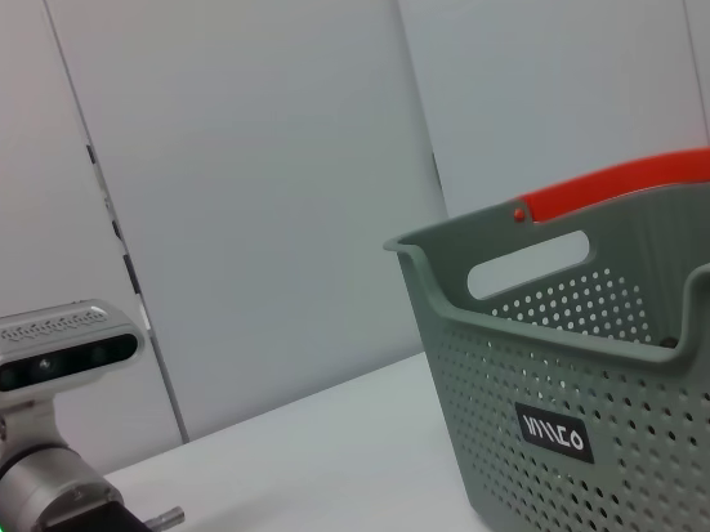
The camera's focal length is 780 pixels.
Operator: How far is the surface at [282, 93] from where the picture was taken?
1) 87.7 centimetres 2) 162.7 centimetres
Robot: 1)
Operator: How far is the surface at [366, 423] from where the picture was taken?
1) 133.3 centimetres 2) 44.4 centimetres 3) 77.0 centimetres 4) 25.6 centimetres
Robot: 3)
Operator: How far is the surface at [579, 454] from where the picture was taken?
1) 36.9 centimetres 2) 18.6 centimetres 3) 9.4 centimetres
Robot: 1)
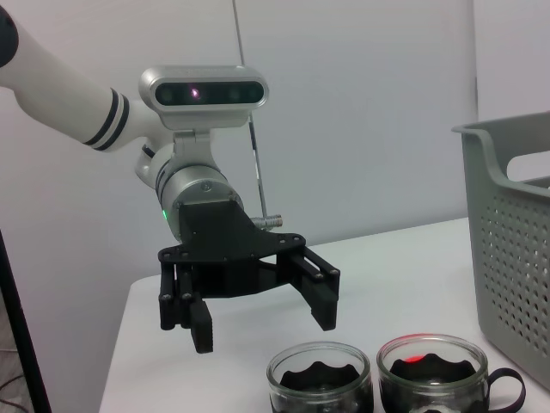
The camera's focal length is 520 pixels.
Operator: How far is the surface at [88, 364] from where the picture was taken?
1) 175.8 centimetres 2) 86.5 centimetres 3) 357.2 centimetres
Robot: 2)
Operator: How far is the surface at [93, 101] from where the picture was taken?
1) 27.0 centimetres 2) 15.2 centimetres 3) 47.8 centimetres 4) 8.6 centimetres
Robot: 3)
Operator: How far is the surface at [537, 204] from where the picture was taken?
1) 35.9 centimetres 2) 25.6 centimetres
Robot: 1)
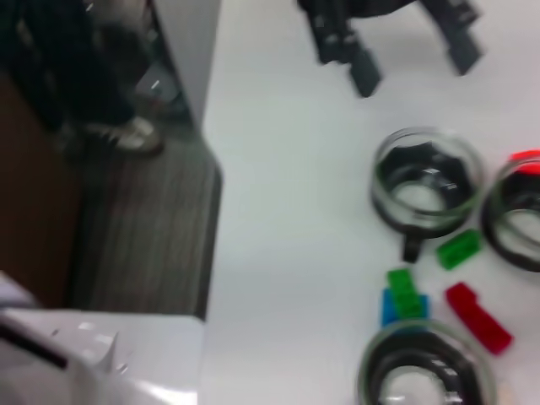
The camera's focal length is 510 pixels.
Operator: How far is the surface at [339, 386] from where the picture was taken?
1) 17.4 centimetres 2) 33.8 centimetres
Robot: 2)
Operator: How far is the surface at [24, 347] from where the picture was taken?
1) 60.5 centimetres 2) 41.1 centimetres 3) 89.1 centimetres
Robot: 1)
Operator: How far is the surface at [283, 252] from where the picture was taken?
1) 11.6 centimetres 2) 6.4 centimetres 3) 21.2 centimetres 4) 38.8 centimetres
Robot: 4)
